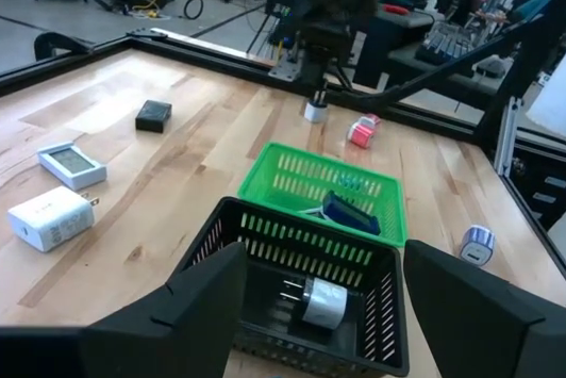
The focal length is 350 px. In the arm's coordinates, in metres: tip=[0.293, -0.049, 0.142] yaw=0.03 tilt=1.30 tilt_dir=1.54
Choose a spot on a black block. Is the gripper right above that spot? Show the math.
Black block: at (154, 114)
Going straight down, the gripper lands: below the picture
Error right in the picture ≈ -0.169 m
Error up in the picture ≈ 0.346 m
Picture right, in the arm's axes = (cos(yaw), sin(yaw)) = (cos(0.03), sin(0.03)) = (1.000, 0.030)
Picture up, in the arm's axes = (-sin(yaw), cos(yaw)) = (-0.030, 1.000)
Move = error right × picture right + error up × picture up = -0.169 × (1.000, 0.030) + 0.346 × (-0.030, 1.000) = (-0.179, 0.341) m
Goal = tip + move = (0.293, -0.049) + (-0.179, 0.341) = (0.114, 0.292) m
Distance to move = √((-0.179)² + 0.341²) = 0.385 m
Lined up (within 0.02 m)? 0.385 ≥ 0.02, so no
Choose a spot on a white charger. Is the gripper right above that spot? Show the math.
White charger: at (48, 220)
Going straight down, the gripper lands: below the picture
Error right in the picture ≈ -0.173 m
Error up in the picture ≈ 0.119 m
Picture right, in the arm's axes = (cos(yaw), sin(yaw)) = (cos(0.03), sin(0.03)) = (1.000, 0.030)
Picture up, in the arm's axes = (-sin(yaw), cos(yaw)) = (-0.030, 1.000)
Move = error right × picture right + error up × picture up = -0.173 × (1.000, 0.030) + 0.119 × (-0.030, 1.000) = (-0.177, 0.114) m
Goal = tip + move = (0.293, -0.049) + (-0.177, 0.114) = (0.116, 0.065) m
Distance to move = √((-0.177)² + 0.114²) = 0.211 m
Lined up (within 0.02 m)? 0.211 ≥ 0.02, so no
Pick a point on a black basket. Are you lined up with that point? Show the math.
Black basket: at (298, 249)
Going straight down, the gripper lands: below the picture
Error right in the picture ≈ 0.022 m
Error up in the picture ≈ 0.133 m
Picture right, in the arm's axes = (cos(yaw), sin(yaw)) = (cos(0.03), sin(0.03)) = (1.000, 0.030)
Picture up, in the arm's axes = (-sin(yaw), cos(yaw)) = (-0.030, 1.000)
Move = error right × picture right + error up × picture up = 0.022 × (1.000, 0.030) + 0.133 × (-0.030, 1.000) = (0.018, 0.134) m
Goal = tip + move = (0.293, -0.049) + (0.018, 0.134) = (0.311, 0.085) m
Distance to move = √(0.018² + 0.134²) = 0.135 m
Lined up (within 0.02 m)? 0.135 ≥ 0.02, so no
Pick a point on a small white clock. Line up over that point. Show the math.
Small white clock: at (78, 170)
Going straight down, the gripper lands: below the picture
Error right in the picture ≈ -0.195 m
Error up in the picture ≈ 0.204 m
Picture right, in the arm's axes = (cos(yaw), sin(yaw)) = (cos(0.03), sin(0.03)) = (1.000, 0.030)
Picture up, in the arm's axes = (-sin(yaw), cos(yaw)) = (-0.030, 1.000)
Move = error right × picture right + error up × picture up = -0.195 × (1.000, 0.030) + 0.204 × (-0.030, 1.000) = (-0.201, 0.198) m
Goal = tip + move = (0.293, -0.049) + (-0.201, 0.198) = (0.092, 0.149) m
Distance to move = √((-0.201)² + 0.198²) = 0.282 m
Lined up already (within 0.02 m)? 0.282 ≥ 0.02, so no
